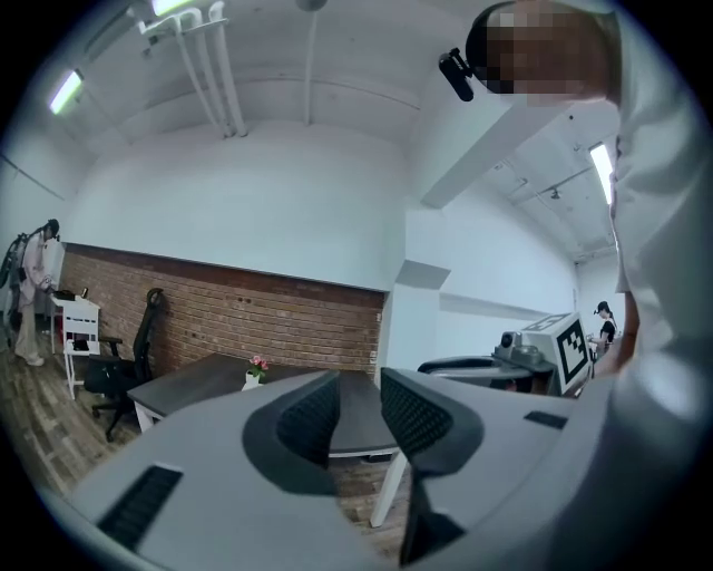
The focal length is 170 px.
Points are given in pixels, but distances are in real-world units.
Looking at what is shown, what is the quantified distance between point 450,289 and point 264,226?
1579 mm

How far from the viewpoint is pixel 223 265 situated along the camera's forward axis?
1.027 meters

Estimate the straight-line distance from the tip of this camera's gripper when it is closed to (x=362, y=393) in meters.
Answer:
0.964

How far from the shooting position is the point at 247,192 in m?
1.114

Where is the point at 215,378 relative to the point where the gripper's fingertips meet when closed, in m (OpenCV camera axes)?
(-0.768, 0.446, 0.560)

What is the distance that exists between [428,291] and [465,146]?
101.8 cm

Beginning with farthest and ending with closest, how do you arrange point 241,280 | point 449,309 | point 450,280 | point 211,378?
point 449,309 > point 450,280 > point 241,280 > point 211,378

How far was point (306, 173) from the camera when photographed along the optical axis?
1.246m

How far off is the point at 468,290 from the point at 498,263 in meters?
0.655

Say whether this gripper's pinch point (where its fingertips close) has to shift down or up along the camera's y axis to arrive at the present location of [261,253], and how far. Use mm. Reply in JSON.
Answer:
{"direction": "up", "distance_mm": 281}

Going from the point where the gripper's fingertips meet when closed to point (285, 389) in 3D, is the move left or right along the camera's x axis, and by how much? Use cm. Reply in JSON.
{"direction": "left", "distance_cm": 4.8}

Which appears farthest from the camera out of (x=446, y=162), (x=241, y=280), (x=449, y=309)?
(x=449, y=309)

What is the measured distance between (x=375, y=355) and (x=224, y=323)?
1227 millimetres

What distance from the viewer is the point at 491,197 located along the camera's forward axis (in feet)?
5.737

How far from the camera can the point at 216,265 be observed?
1038mm

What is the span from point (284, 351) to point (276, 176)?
141.9 centimetres

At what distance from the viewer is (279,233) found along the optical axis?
3.717 feet

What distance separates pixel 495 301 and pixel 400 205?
137.1cm

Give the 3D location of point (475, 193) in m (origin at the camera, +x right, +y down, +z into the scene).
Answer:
(1.452, -1.139, 1.667)

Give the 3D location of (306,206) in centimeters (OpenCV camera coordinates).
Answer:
(-39.2, -61.3, 120.5)

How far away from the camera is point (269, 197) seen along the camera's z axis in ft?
3.766

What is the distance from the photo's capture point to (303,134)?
1.306 meters

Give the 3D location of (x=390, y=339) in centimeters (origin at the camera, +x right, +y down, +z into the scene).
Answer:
(23.4, 38.2, 114.2)

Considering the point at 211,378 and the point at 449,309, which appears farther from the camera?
the point at 449,309

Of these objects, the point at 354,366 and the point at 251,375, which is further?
the point at 354,366

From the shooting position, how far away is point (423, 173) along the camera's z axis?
1.147 metres
